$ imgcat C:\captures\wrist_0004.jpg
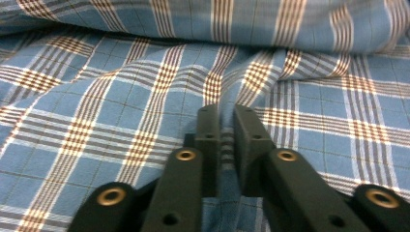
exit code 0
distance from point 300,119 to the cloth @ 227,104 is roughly 5 centimetres
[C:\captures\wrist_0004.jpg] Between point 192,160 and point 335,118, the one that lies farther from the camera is point 335,118.
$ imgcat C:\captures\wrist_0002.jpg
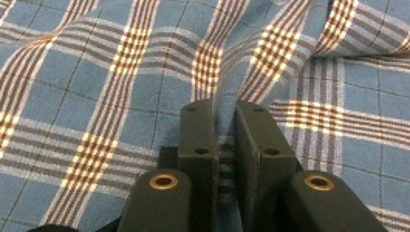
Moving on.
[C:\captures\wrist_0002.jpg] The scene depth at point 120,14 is 14 centimetres.
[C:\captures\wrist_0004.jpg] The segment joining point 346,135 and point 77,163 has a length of 14 centimetres.
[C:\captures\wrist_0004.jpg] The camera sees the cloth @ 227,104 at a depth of 11 centimetres.
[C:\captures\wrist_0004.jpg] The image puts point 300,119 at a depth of 12 centimetres.
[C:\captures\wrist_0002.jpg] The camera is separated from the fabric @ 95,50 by 12 centimetres.
